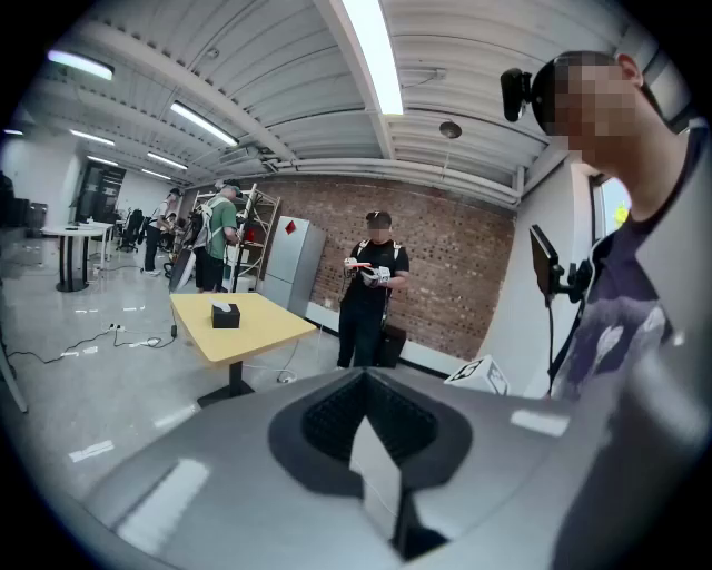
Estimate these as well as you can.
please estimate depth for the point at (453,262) roughly 207 cm
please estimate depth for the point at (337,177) roughly 255 cm
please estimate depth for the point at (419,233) roughly 219 cm
